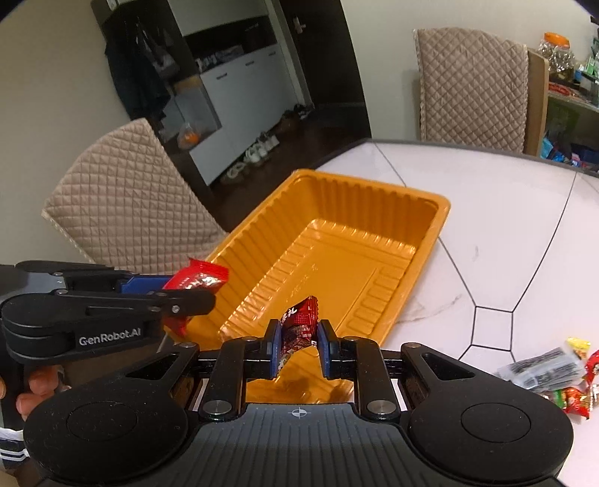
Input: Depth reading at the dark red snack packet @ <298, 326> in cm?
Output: 13.0
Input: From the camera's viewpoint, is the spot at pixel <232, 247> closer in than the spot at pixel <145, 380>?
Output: no
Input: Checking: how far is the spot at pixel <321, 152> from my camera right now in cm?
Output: 210.3
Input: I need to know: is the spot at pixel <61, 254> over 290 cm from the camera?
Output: no
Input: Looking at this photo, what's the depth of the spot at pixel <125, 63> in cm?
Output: 130.9
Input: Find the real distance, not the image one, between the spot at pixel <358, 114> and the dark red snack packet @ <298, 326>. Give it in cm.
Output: 279.0
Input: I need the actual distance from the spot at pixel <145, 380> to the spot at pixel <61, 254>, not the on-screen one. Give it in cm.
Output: 191.1
